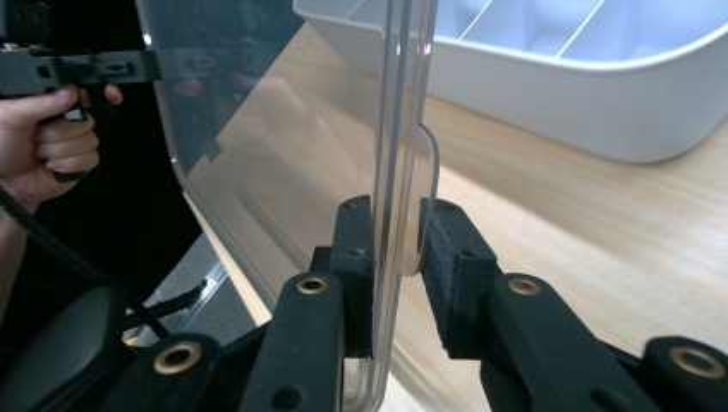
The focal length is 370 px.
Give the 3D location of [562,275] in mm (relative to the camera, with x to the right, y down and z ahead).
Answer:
(99, 35, 185)

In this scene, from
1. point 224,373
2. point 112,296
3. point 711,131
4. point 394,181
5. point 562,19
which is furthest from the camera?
point 112,296

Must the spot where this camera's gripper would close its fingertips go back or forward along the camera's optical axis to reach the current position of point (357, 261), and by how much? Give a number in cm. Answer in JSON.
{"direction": "back", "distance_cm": 3.7}

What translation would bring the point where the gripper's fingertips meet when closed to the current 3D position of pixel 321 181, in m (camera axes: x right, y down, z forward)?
(-0.028, -0.018, 0.061)

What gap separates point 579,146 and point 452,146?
79 millimetres

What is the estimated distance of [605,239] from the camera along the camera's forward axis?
0.595 ft

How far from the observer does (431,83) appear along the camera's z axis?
0.25 meters

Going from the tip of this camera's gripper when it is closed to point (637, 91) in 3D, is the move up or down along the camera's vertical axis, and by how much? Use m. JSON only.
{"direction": "up", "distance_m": 0.049}

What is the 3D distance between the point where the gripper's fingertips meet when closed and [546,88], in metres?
0.11

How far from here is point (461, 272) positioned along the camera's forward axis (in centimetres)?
7.5

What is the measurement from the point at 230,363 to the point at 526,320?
5.0 cm

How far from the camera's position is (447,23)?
0.908 feet

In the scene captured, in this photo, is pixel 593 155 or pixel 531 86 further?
pixel 593 155

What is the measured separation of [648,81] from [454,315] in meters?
0.12

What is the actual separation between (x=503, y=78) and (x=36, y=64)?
319 mm

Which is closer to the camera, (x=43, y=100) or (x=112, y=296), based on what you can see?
(x=43, y=100)

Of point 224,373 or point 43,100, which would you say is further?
point 43,100

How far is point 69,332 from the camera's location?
12.15 inches

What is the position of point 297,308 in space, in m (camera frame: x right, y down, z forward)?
(-0.011, 0.018, 0.064)

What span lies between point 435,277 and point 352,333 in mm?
24

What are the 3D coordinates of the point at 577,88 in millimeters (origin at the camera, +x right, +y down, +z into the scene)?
(88, -48, 153)

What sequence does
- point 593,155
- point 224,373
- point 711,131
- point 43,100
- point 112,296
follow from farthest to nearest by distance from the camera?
point 112,296, point 43,100, point 593,155, point 711,131, point 224,373

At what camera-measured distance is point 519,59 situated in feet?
0.52

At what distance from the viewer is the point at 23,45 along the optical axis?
303mm

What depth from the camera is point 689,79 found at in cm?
12.9

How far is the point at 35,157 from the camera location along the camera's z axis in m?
0.32

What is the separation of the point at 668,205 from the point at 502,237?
7.7 cm
